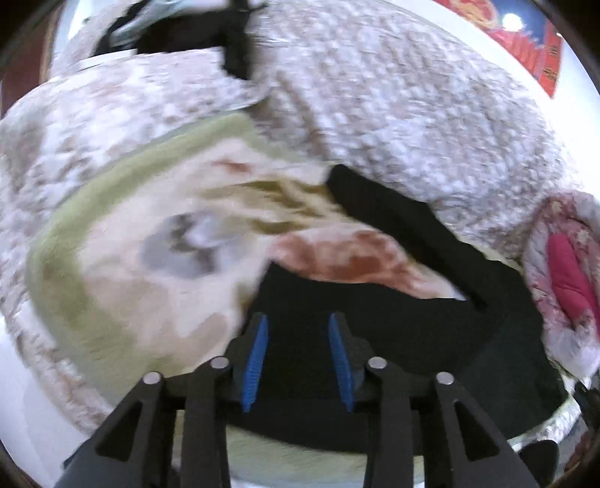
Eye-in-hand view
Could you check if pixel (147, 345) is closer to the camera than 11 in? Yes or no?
Yes
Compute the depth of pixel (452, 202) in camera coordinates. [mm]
440 mm
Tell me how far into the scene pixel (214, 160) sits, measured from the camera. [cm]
29.5 cm
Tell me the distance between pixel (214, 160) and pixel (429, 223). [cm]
37.0 cm
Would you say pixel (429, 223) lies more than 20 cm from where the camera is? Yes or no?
Yes
